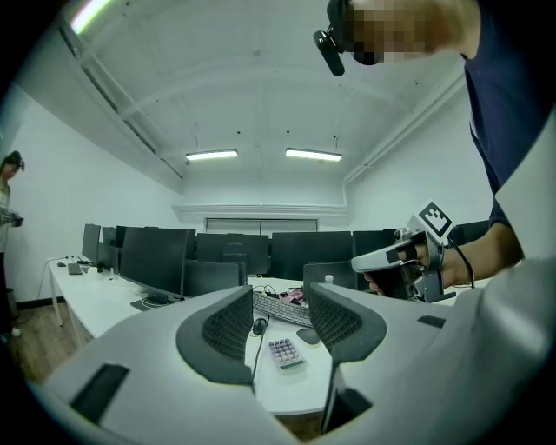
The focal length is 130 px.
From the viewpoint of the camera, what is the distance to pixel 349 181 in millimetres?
3344

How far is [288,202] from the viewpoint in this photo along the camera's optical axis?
3567mm

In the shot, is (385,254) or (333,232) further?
(333,232)

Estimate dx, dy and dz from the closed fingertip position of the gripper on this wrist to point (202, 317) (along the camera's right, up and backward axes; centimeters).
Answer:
(-4.9, 0.1, 5.5)

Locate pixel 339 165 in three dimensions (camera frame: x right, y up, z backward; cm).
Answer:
(173.9, 159.8, -342.1)

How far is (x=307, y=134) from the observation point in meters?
2.551

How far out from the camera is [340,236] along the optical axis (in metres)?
0.898

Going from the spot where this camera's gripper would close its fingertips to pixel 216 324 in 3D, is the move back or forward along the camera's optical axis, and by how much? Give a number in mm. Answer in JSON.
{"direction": "back", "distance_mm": 48}

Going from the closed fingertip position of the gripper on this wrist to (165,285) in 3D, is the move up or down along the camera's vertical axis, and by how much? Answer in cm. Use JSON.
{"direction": "down", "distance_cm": 24.9}

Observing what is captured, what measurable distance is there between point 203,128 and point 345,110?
9.503ft

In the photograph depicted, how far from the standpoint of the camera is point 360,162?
2760 millimetres

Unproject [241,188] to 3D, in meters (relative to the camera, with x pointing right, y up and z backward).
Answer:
(-1.087, 0.946, -3.638)

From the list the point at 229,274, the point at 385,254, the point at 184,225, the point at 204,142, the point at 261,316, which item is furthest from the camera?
the point at 184,225

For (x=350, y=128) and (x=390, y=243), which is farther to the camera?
(x=350, y=128)

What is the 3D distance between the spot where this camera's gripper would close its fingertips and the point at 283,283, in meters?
1.110

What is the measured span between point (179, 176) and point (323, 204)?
4595 mm

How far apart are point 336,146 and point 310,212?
1.840m

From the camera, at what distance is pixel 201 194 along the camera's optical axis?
3.607m

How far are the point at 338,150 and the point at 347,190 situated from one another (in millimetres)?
1419

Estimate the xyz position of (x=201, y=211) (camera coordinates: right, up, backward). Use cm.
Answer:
(-222.6, 27.0, -348.1)

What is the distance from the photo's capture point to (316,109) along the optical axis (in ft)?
6.395

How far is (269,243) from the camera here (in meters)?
1.118

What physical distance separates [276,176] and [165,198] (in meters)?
3.201

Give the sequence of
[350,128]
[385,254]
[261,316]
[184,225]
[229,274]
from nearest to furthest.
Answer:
[385,254], [261,316], [229,274], [350,128], [184,225]

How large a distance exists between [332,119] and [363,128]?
744mm

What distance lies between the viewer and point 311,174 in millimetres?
3731

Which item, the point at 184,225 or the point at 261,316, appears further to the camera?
the point at 184,225
